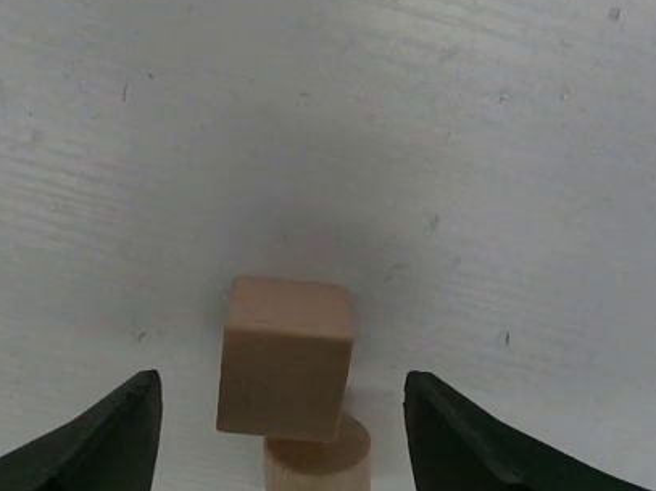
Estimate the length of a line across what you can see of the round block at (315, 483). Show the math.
Physical span ≈ 2.8 cm
Edges: (266, 483), (371, 483)
Span in pixels = 371 − 266 = 105 px
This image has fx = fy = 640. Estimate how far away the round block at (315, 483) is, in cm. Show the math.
Depth = focal length × physical span / span in pixels = 640 × 2.8 / 105 = 17.1 cm
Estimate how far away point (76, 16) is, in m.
0.137
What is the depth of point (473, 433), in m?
0.100
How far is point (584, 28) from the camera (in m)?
0.136
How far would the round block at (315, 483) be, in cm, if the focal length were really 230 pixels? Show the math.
Depth = focal length × physical span / span in pixels = 230 × 2.8 / 105 = 6.1 cm
